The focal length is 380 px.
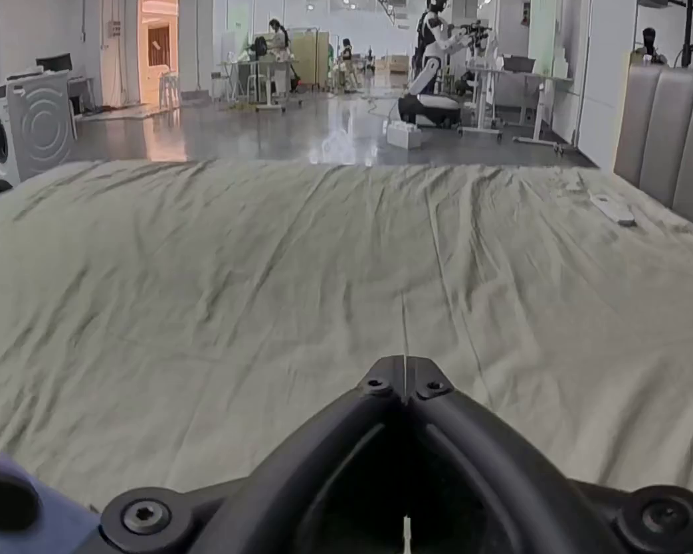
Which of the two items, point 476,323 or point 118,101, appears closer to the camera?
point 476,323

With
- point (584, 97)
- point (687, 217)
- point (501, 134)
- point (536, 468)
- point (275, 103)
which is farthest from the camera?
point (275, 103)

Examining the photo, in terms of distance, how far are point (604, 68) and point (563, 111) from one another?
111.3cm

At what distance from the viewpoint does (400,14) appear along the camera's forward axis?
18.889ft

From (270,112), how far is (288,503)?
5.570 meters

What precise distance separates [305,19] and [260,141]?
14.451ft

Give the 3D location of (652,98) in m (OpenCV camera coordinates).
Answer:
(0.775, -0.424, 0.659)

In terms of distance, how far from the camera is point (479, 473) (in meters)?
0.062

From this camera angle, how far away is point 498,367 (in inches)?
14.74

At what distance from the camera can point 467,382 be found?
363 millimetres

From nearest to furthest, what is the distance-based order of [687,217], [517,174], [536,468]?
1. [536,468]
2. [687,217]
3. [517,174]

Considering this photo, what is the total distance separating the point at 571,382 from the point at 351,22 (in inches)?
294.53

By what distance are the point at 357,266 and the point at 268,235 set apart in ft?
0.600

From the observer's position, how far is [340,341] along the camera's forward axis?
1.403ft

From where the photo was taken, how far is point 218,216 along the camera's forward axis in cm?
72.3

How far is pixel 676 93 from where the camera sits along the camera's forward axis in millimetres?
566

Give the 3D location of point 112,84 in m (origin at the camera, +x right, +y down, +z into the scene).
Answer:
(-4.797, -3.427, 5.927)

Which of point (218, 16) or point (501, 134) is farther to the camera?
point (218, 16)

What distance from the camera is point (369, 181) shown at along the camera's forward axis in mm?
880

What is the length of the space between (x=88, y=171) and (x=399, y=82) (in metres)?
6.277

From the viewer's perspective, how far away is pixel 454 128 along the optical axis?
12.482 feet

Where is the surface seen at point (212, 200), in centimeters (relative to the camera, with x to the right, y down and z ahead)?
(-29.7, -15.6, 79.3)

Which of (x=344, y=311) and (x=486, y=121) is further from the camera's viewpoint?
(x=486, y=121)
